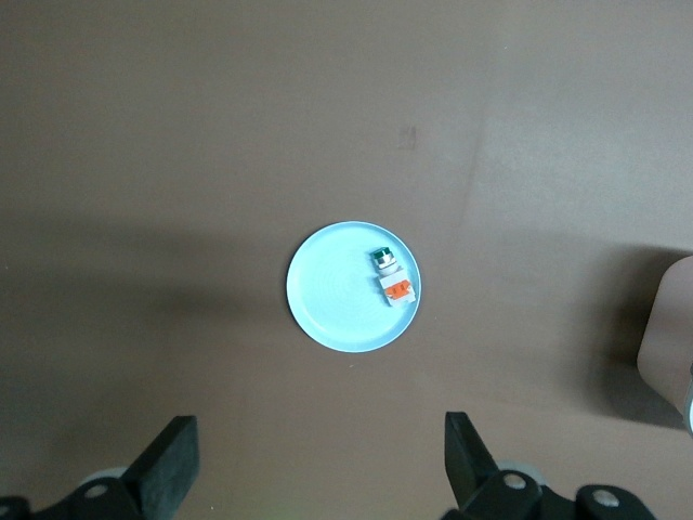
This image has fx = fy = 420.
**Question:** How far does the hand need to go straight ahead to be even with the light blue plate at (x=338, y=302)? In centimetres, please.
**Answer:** 43.0

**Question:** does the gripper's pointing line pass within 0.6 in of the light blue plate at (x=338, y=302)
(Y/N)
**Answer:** N

